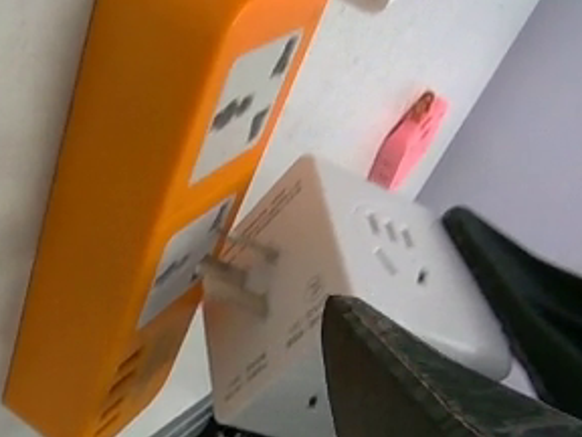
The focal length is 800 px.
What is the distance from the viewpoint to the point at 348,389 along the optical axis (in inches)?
5.13

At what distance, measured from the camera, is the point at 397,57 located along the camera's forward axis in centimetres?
43.0

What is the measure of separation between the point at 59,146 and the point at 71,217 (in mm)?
19

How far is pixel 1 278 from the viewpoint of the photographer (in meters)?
0.194

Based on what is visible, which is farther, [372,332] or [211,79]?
[211,79]

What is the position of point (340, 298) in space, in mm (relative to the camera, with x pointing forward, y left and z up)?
(148, -9, -15)

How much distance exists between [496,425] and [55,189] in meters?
0.133

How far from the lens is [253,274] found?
229 millimetres

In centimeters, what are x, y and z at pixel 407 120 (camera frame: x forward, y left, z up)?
(54.0, -7.4, 6.4)

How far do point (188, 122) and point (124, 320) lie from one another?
6.3 centimetres

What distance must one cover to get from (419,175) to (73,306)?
1.988 feet

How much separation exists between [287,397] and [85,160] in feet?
0.277

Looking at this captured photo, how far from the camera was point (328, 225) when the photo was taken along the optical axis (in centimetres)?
21.2

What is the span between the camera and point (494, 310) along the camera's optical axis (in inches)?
9.23

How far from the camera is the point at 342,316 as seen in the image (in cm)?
13.6

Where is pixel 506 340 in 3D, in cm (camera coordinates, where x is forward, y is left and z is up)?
(22.9, -5.8, -3.4)

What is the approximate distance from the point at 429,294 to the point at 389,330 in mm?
97

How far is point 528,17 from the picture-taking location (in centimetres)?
79.2

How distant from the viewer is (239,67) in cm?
16.9
